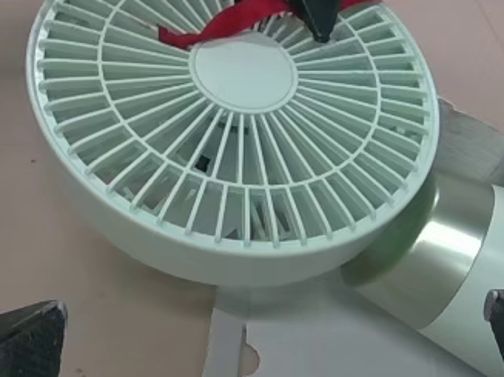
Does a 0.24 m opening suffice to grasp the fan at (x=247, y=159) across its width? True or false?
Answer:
true
